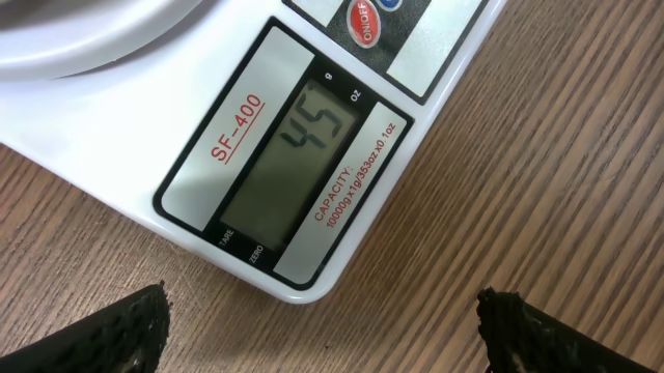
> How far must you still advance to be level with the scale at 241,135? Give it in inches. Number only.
1.1
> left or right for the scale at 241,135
left
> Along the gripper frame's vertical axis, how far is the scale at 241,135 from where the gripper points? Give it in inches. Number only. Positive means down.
-1.6
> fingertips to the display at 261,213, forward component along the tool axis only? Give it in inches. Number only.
0.8
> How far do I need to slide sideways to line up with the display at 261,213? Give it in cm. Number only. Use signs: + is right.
-2.1
